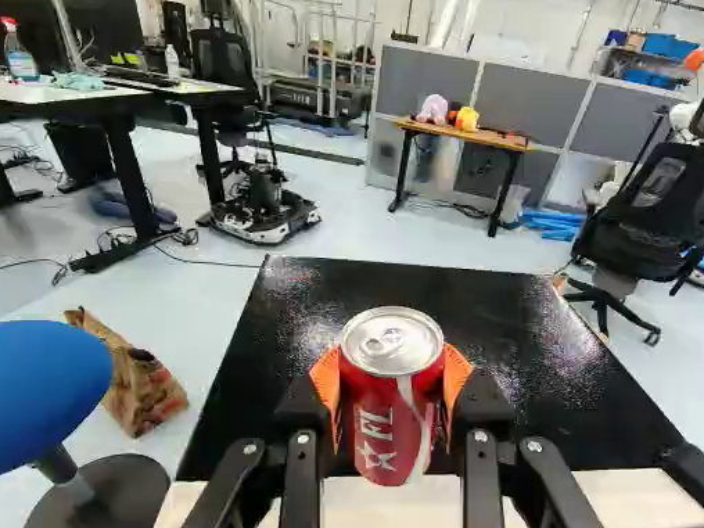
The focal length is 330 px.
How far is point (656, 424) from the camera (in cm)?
33.9
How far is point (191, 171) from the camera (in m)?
2.941
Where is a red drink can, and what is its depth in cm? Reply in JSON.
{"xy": [391, 434], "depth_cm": 18.4}
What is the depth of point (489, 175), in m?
2.951
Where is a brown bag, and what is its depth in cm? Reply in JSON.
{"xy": [135, 380], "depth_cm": 91.9}
